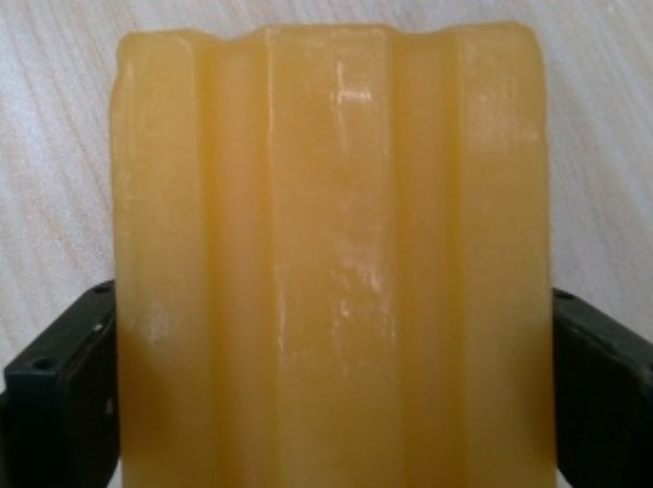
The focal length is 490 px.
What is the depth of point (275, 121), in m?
0.07
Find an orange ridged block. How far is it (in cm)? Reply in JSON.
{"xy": [330, 168], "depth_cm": 7.5}
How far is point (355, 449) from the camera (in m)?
0.07
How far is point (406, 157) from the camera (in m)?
0.08
